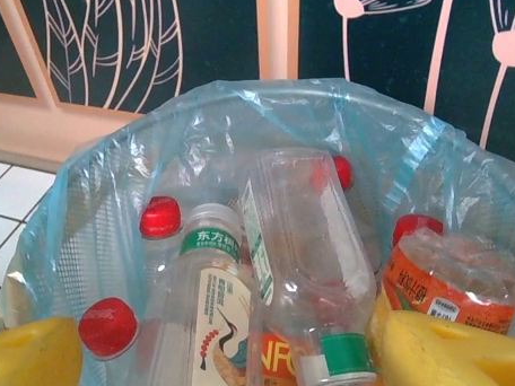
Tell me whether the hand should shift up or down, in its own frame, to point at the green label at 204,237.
Down
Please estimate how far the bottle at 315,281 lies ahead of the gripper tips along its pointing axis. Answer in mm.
116 mm
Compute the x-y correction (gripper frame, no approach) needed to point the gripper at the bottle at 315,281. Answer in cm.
Right by 4.8 cm, down by 8.2 cm
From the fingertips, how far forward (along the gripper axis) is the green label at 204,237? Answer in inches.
6.7 in
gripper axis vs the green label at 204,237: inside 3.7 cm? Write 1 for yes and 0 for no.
0
